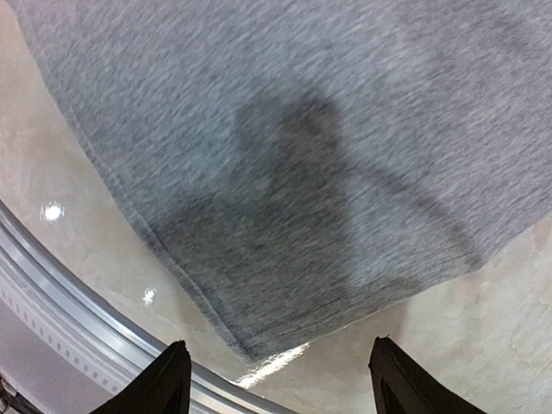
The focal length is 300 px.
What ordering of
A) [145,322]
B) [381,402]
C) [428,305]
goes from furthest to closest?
[145,322]
[428,305]
[381,402]

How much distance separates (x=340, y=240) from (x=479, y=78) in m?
0.087

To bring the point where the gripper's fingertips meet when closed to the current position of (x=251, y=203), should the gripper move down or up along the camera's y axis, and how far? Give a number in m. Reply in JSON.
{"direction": "up", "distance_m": 0.054}

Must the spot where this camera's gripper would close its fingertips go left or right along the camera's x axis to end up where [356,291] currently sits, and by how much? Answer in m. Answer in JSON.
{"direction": "right", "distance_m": 0.035}

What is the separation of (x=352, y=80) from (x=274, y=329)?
0.404ft

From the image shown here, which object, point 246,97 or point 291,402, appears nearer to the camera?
point 246,97

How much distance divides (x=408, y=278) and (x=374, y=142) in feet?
0.211

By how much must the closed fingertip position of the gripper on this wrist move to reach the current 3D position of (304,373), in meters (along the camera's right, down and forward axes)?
(0.015, 0.049, 0.065)

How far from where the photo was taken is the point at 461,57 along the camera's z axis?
0.276 ft

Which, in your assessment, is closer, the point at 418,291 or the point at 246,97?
the point at 246,97

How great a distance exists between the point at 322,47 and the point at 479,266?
0.387 ft

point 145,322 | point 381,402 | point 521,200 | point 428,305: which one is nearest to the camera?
point 381,402

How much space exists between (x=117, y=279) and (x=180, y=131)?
0.098 metres

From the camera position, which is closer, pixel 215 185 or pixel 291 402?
pixel 215 185

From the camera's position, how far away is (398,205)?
0.111 meters

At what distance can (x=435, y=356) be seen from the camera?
5.58 inches

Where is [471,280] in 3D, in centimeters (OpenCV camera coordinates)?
(9.5, 3.7, 11.9)

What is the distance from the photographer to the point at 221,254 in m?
0.131

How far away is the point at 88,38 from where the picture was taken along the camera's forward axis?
0.098 m

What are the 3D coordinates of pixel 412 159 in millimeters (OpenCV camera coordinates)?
(51, -17, 103)

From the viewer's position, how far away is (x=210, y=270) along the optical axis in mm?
136

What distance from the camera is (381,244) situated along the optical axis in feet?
0.388

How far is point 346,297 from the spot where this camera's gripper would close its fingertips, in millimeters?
50

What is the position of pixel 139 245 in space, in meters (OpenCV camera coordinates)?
(-0.070, 0.020, 0.137)

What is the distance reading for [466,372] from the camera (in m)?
0.145

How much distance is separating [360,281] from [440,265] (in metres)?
0.038

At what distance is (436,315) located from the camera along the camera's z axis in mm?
130
